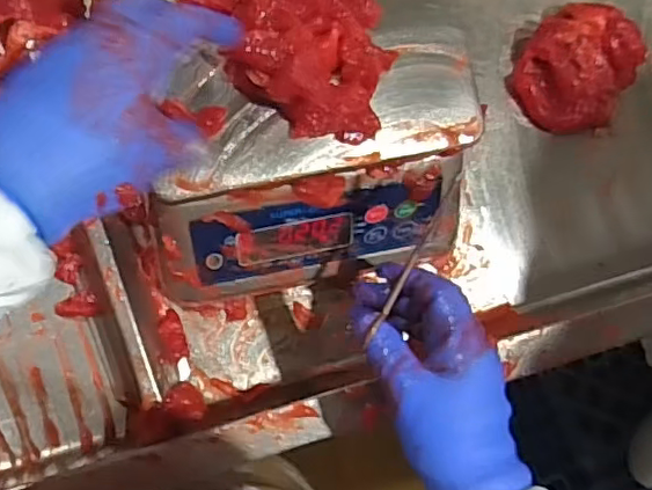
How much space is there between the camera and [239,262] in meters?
0.48

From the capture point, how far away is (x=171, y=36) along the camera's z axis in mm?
324

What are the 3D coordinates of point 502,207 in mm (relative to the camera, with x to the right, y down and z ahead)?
(145, -32, 591)

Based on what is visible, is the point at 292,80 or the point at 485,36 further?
the point at 485,36

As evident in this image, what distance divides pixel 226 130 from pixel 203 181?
36 millimetres

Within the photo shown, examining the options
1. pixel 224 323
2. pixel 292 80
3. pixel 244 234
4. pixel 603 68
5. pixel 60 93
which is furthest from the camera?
pixel 603 68

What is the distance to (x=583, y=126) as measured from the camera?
601 millimetres

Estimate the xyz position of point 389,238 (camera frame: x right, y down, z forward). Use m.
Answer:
(0.045, -0.005, 0.508)

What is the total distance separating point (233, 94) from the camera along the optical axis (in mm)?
418

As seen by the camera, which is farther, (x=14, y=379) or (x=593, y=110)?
(x=593, y=110)

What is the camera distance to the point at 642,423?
49.16 inches

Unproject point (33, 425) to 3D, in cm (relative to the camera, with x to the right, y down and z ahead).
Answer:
(-23.3, 14.4, 48.9)

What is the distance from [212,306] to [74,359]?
0.12 meters

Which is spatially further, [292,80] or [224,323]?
[224,323]

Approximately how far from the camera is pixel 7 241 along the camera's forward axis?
25.5 centimetres

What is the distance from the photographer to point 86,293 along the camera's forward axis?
1.628 feet

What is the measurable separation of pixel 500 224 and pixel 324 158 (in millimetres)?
216

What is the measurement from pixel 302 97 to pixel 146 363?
21.8 centimetres

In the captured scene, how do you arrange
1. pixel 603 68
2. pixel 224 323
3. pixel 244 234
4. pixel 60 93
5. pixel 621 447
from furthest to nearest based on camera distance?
1. pixel 621 447
2. pixel 603 68
3. pixel 224 323
4. pixel 244 234
5. pixel 60 93

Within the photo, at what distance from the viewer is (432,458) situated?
1.406 ft

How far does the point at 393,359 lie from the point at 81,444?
257mm

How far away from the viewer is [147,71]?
0.31 metres

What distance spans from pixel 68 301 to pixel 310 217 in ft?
0.67
